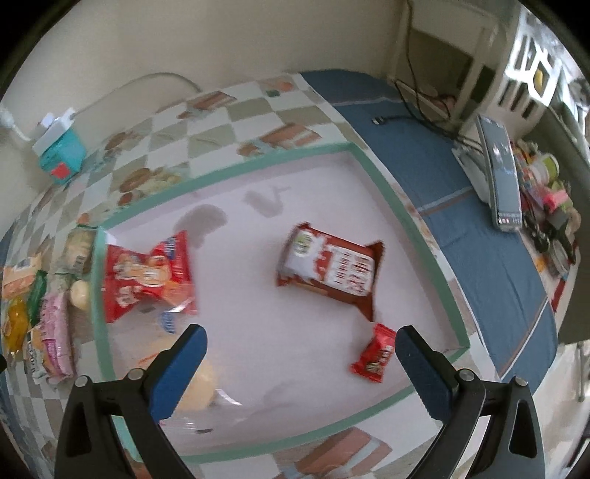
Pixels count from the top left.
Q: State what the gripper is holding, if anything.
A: Nothing, it's empty
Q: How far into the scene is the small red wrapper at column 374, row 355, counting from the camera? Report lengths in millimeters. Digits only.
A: 151
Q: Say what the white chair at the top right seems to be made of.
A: It seems to be made of plastic.
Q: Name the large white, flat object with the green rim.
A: A shallow tray
